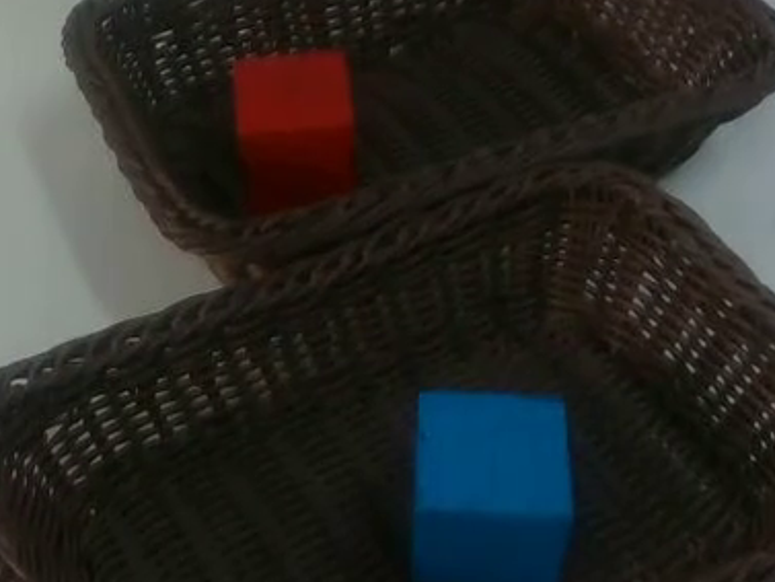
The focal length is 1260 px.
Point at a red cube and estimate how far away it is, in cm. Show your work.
Position in the image: (292, 97)
Endpoints: (238, 138), (353, 125)
Span in the image = sqrt((353 - 238)^2 + (138 - 125)^2) = 116 px
Real span: about 4.8 cm
Distance from the camera = focal length * real span / span in the image = 1260 * 4.8 / 116 = 52.1 cm
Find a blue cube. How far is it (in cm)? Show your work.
Position in the image: (494, 484)
Endpoints: (416, 490), (572, 498)
Span in the image = sqrt((572 - 416)^2 + (498 - 490)^2) = 156 px
Real span: about 4.9 cm
Distance from the camera = focal length * real span / span in the image = 1260 * 4.9 / 156 = 39.6 cm
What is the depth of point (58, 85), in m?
0.66
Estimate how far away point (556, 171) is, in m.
0.50
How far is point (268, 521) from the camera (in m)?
0.47
